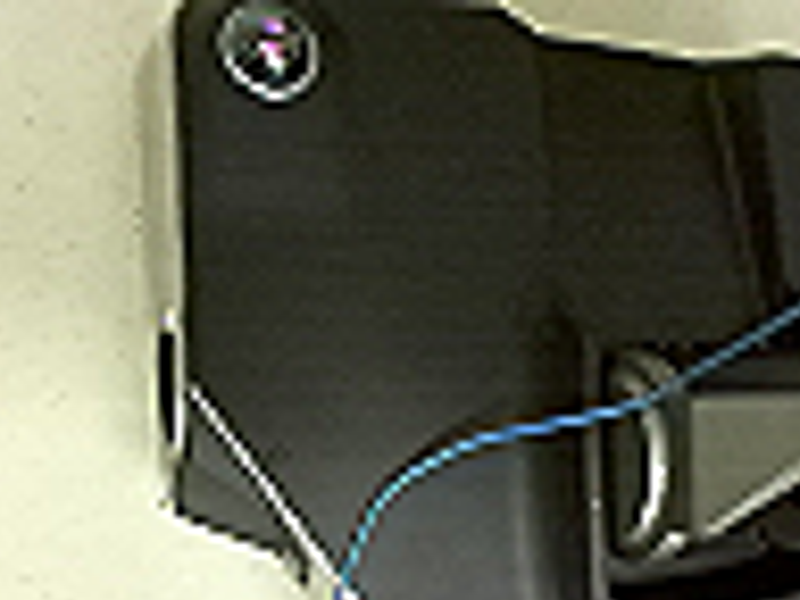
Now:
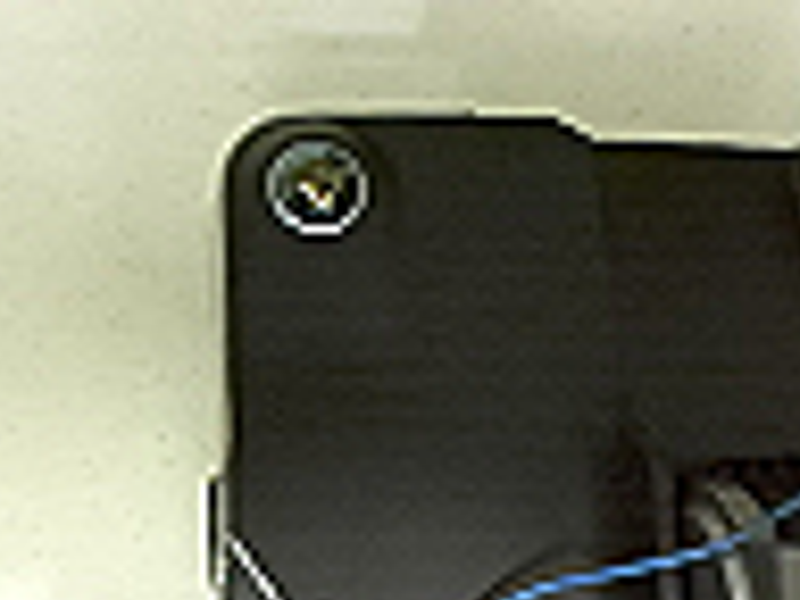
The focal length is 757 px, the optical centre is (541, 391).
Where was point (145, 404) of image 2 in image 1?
[57, 272]
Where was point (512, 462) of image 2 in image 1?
[455, 326]
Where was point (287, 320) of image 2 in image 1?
[240, 178]
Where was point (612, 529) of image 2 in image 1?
[543, 389]
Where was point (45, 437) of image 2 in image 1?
out of view
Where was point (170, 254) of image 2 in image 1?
[81, 116]
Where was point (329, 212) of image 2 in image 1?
[279, 74]
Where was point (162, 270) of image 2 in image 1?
[72, 133]
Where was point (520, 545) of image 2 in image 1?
[461, 401]
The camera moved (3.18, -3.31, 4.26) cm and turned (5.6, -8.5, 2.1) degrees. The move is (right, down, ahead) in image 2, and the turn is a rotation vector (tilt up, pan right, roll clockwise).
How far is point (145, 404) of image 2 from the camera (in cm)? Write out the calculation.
In image 1: (57, 272)
Lens distortion: small
Without the rotation = (57, 272) rotated by (-5.6, 8.5, -2.1) degrees = (204, 368)
Shift in x = 204 − 145 = 59 px
Pixels from centre = 204 − 541 = -337 px
Depth = (focal length × move right − pixels from centre × move ahead) / shift = (757 × 3.18 − (-337) × 4.26) / 59 = (2407.26 − (-1435.62)) / 59 = 3842.88 / 59 = 65.1 cm
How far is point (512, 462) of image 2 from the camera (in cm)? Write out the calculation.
In image 1: (455, 326)
Lens distortion: small
Without the rotation = (455, 326) rotated by (-5.6, 8.5, -2.1) degrees = (567, 402)
Shift in y = 402 − 462 = -60 px
Pixels from centre = 402 − 391 = 11 px
Depth = (focal length × move down − pixels from centre × move ahead) / shift = (757 × (-3.31) − 11 × 4.26) / (-60) = (-2505.67 − 46.86) / (-60) = -2552.53 / (-60) = 42.5 cm
